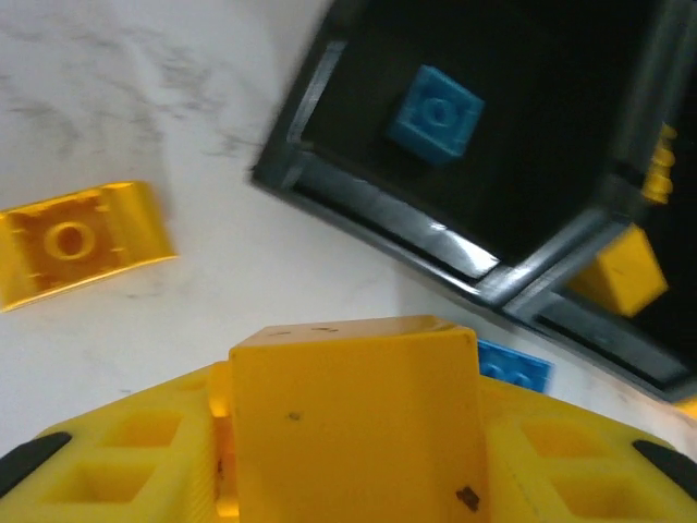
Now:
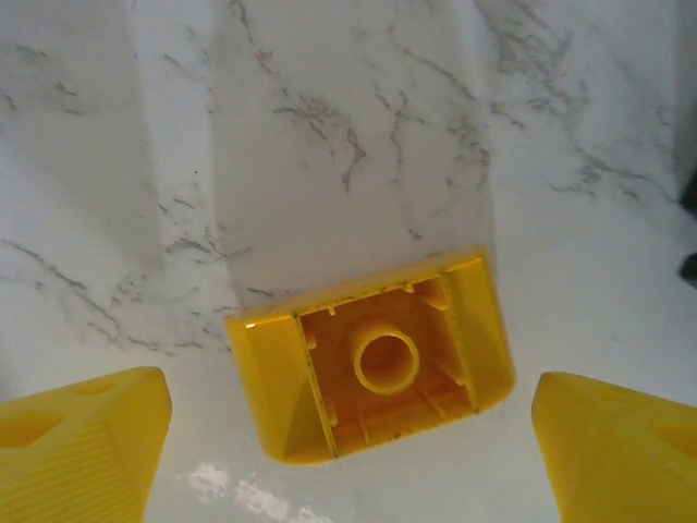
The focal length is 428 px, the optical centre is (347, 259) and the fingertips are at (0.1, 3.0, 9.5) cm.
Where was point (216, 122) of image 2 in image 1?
out of view
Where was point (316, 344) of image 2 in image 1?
[23, 231]
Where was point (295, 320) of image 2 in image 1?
[4, 216]
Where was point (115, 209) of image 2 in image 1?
out of view
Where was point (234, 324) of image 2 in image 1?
out of view
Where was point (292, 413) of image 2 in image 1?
[11, 274]
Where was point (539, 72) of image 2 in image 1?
[191, 88]
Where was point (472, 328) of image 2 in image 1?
[128, 222]
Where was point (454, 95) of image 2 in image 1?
[134, 101]
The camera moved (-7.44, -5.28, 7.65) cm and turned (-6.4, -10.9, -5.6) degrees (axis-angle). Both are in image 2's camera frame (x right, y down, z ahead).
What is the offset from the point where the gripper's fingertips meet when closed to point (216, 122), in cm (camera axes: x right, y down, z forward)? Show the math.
Match in image 1: out of view, so can't triangulate
Estimated depth ~ 10.0 cm
Right of the camera = (x - centre x) * depth / focal length = (216 - 347) * 10.0 / 428 = -3.1 cm
Down from the camera = (y - centre y) * depth / focal length = (122 - 259) * 10.0 / 428 = -3.2 cm
Offset = (right, down, depth) - fingertips = (-3.1, -3.2, 10.0) - (0.1, 3.0, 9.5) = (-3.2, -6.2, 0.5) cm
Between the fingers? no
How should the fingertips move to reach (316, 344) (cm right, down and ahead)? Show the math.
Match in image 1: (23, 231)
Lens distortion: small
Corrected for the turn = (23, 231) rotated by (6.4, 10.9, 5.6) degrees = (138, 163)
Disparity in y = 163 - 344 = -181 px
Pixels from centre = 163 - 259 = -96 px
Depth = (focal length * move down - pixels from centre * move ahead) / disparity = (428 * (-5.28) - (-96) * 7.65) / (-181) = (-2259.84 - (-734.4)) / (-181) = -1525.44 / (-181) = 8.4 cm
Right of the camera = (x - centre x) * depth / focal length = (316 - 347) * 8.4 / 428 = -0.6 cm
Down from the camera = (y - centre y) * depth / focal length = (344 - 259) * 8.4 / 428 = 1.7 cm
Offset = (right, down, depth) - fingertips = (-0.6, 1.7, 8.4) - (0.1, 3.0, 9.5) = (-0.7, -1.3, -1.1) cm
Between the fingers? maybe
